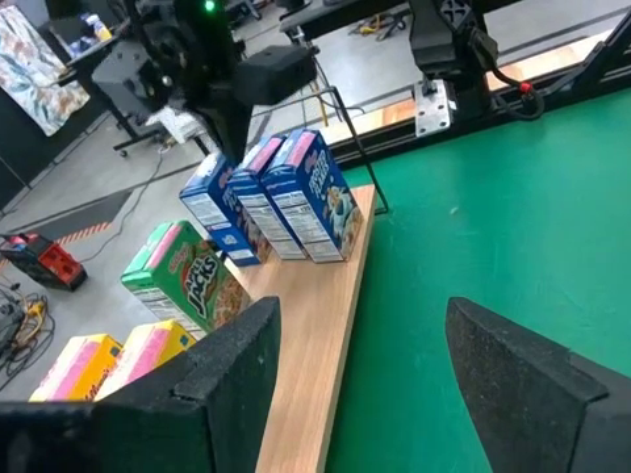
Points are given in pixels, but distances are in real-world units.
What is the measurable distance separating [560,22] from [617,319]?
2791 mm

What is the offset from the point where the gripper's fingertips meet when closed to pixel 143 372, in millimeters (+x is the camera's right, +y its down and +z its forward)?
(-122, 67, 163)

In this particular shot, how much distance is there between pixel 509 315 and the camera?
1.230 ft

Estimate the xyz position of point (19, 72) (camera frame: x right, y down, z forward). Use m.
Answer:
(-3.331, -1.839, 4.834)

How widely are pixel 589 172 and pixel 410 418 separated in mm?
328

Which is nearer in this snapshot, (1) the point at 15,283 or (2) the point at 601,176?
(2) the point at 601,176

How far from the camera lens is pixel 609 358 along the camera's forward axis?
0.314 meters

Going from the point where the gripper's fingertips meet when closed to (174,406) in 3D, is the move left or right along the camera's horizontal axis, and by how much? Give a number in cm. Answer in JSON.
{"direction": "left", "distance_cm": 3.1}

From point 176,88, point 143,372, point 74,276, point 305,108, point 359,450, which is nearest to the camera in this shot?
point 143,372

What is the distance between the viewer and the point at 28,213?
4.284m

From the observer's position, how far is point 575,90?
540 millimetres

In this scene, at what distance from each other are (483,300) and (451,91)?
326mm

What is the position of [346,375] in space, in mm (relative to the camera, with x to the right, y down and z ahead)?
(30, 132, 404)

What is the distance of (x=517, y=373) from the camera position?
0.237 ft

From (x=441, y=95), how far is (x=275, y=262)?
39.5 centimetres

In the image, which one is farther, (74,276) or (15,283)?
(15,283)

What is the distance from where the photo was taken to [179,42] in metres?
0.300

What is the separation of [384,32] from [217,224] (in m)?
3.687

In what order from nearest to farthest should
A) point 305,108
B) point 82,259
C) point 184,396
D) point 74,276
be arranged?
point 184,396 < point 74,276 < point 82,259 < point 305,108

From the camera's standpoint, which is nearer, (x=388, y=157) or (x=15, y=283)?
(x=388, y=157)

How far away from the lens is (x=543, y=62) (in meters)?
0.637

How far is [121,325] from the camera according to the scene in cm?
218.1

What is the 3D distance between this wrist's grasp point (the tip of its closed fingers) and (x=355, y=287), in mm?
319

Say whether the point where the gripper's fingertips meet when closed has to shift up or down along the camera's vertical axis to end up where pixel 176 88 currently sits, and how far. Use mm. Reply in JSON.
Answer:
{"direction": "up", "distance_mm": 129}

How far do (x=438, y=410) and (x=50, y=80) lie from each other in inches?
240.59

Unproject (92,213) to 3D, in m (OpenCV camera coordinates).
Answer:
(-1.825, -0.188, 3.518)

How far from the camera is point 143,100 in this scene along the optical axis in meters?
0.296
